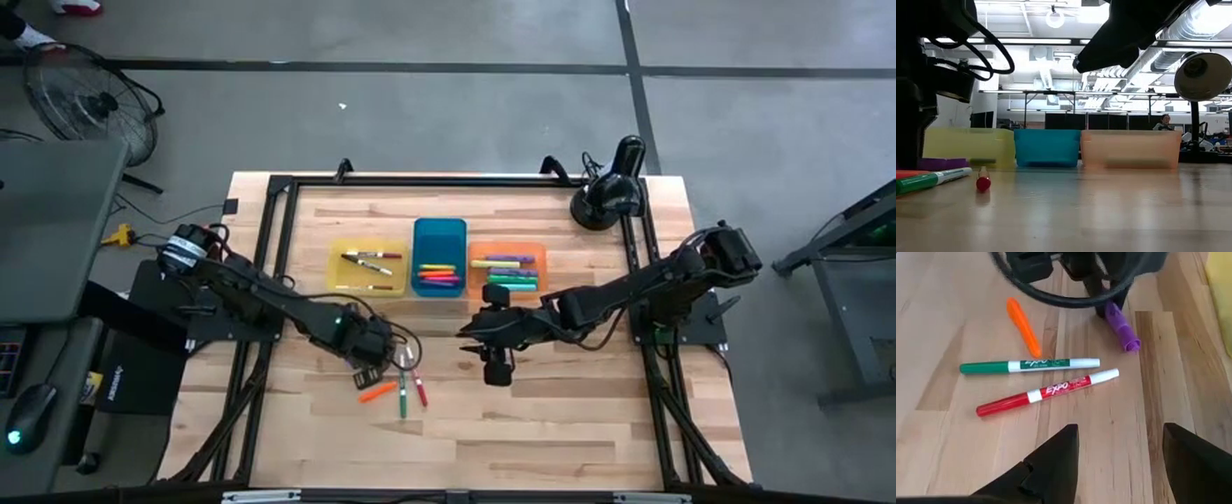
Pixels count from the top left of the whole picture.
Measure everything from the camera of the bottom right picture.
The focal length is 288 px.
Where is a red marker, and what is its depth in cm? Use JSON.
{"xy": [1047, 392], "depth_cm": 26.7}
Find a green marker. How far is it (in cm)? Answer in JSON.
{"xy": [1030, 366], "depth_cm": 28.3}
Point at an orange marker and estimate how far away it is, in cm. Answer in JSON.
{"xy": [1023, 326], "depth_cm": 31.2}
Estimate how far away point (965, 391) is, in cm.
27.7
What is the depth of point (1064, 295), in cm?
35.0
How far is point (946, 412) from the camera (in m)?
0.264
